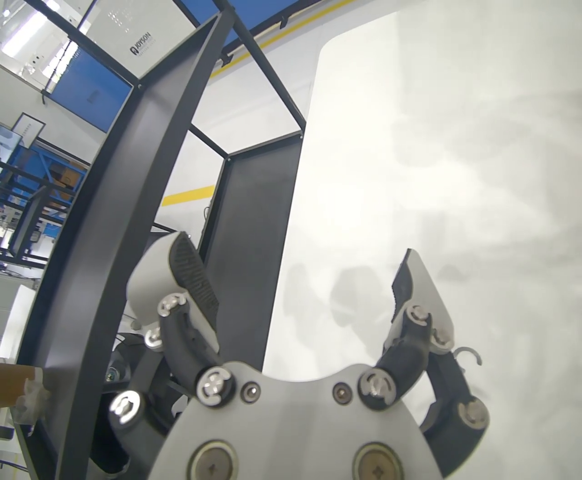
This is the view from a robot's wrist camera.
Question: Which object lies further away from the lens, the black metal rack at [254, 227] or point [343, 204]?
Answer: the black metal rack at [254, 227]

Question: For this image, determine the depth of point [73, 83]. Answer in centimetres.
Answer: 251.4 centimetres

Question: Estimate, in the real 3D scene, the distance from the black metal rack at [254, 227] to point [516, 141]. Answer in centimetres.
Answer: 59.2 centimetres

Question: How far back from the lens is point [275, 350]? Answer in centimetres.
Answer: 22.4 centimetres

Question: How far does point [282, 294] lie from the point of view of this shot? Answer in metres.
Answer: 0.243 metres

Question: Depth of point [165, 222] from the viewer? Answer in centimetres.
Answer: 165.6 centimetres

